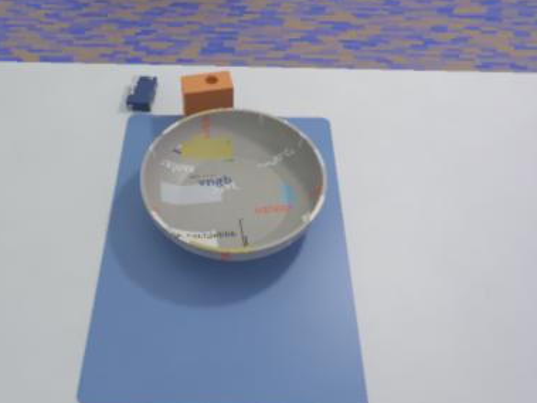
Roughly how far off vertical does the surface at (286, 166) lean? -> Approximately 57 degrees
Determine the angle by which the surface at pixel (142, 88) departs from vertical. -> Approximately 90 degrees
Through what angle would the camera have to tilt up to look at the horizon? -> Approximately 53 degrees
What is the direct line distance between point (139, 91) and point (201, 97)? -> Approximately 0.105 meters
